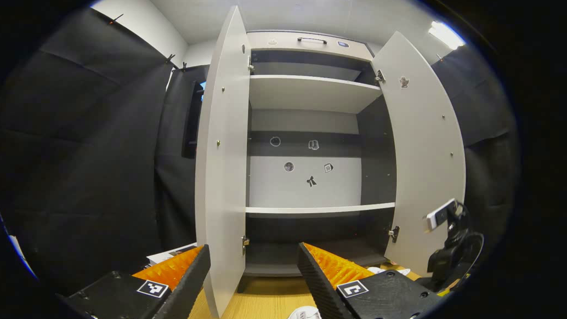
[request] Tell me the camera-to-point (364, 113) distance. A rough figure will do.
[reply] Roughly 66 centimeters.
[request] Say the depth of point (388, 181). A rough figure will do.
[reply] I'd estimate 50 centimeters.
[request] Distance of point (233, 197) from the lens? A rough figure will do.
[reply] Looks like 31 centimeters.
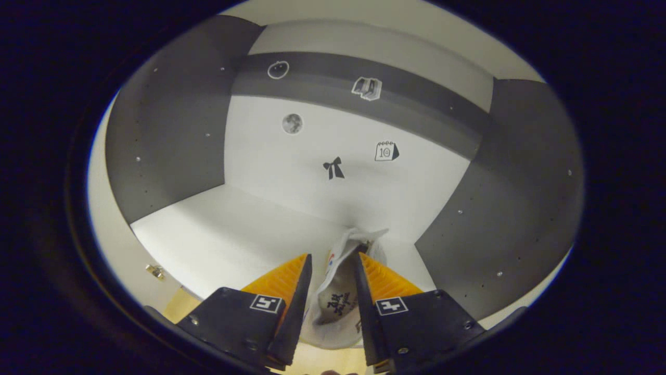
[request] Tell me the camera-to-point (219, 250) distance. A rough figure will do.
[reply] Roughly 17 centimeters.
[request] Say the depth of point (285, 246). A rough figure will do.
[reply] I'd estimate 24 centimeters.
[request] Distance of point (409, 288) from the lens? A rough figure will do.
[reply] Looks like 8 centimeters.
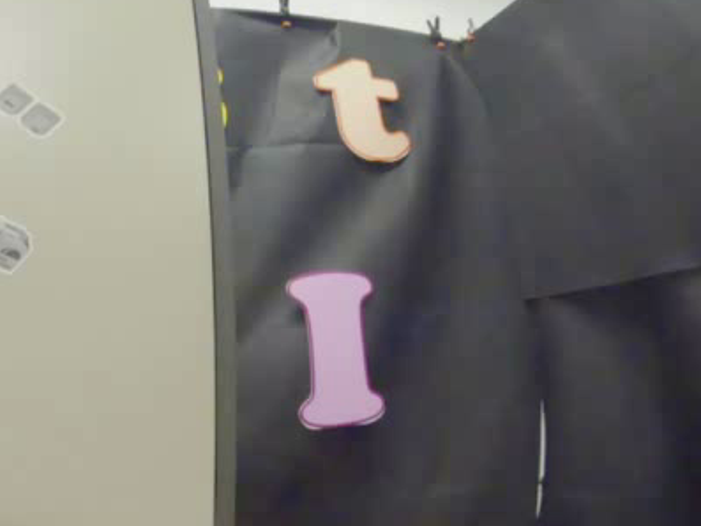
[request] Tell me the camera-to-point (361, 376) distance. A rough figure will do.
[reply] Roughly 103 centimeters.
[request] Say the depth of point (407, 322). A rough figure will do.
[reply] I'd estimate 110 centimeters.
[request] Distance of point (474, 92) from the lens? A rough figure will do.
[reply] Looks like 131 centimeters.
